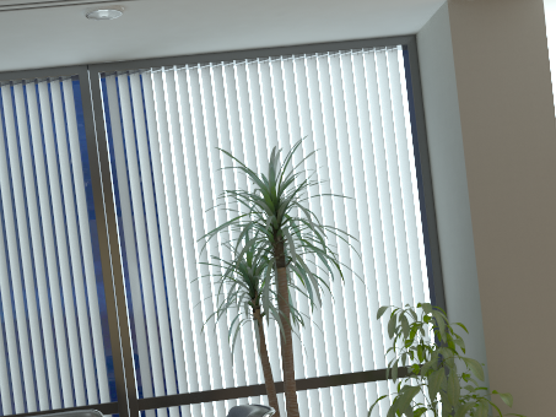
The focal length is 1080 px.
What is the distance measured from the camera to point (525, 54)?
6.77 metres

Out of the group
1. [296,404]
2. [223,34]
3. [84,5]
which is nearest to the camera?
[84,5]

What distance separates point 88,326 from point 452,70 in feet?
9.63

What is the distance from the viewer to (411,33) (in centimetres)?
756

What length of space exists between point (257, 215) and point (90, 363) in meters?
1.57

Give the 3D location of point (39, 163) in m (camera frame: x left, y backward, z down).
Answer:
(1.60, -7.36, -0.29)

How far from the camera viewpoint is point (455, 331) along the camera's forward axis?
285 inches

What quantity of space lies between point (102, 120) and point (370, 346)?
2377 mm

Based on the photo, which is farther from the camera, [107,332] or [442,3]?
[107,332]

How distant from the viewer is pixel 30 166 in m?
7.34

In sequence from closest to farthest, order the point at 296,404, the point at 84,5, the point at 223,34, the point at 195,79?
the point at 84,5 → the point at 296,404 → the point at 223,34 → the point at 195,79

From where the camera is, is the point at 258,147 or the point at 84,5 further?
the point at 258,147

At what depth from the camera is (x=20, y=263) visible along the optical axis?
733 centimetres

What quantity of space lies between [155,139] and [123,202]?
485 mm

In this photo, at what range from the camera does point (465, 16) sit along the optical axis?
266 inches

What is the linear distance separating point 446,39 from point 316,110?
1.14 metres

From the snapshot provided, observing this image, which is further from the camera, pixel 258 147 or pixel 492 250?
pixel 258 147

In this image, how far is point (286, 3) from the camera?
21.0 feet

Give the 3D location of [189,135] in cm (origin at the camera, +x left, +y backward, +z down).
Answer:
(60, -748, -49)

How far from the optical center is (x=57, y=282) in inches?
287

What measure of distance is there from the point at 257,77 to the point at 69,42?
1.40m

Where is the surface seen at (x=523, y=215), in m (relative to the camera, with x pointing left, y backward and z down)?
(-1.51, -6.68, 0.04)

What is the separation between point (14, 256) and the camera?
729cm
